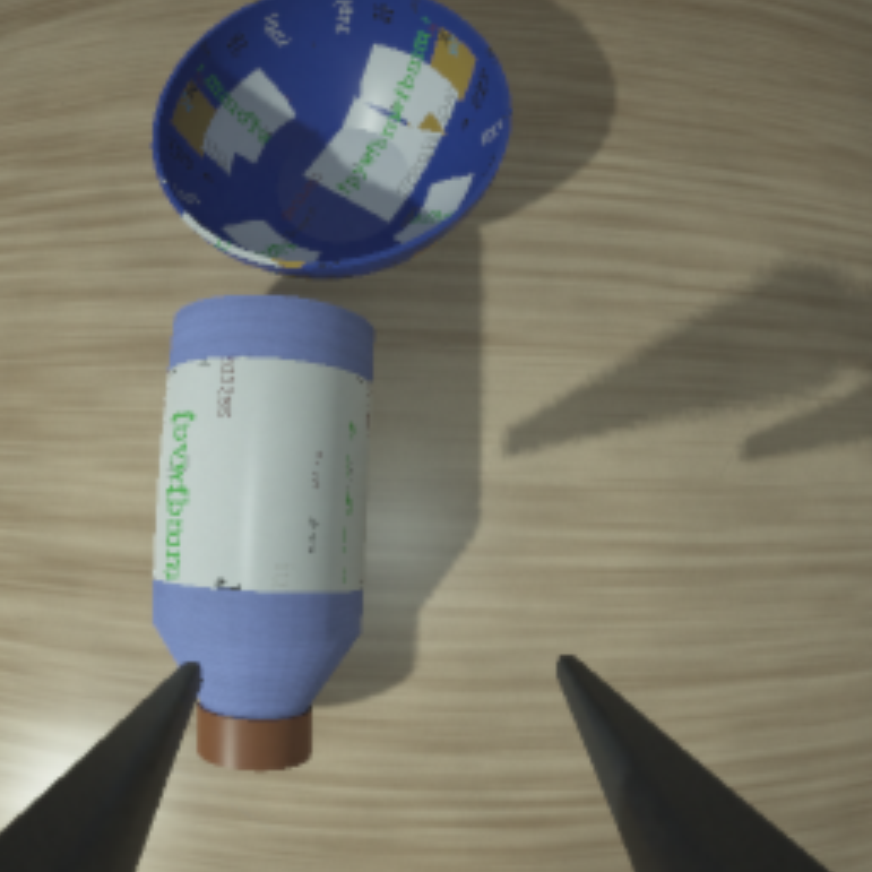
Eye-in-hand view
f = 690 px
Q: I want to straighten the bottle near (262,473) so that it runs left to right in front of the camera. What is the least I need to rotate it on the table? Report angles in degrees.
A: 88
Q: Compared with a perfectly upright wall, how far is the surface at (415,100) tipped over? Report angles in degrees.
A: 40
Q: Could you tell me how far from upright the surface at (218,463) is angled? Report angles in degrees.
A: 80
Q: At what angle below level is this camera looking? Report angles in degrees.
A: 81
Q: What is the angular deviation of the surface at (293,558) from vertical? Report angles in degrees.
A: 61
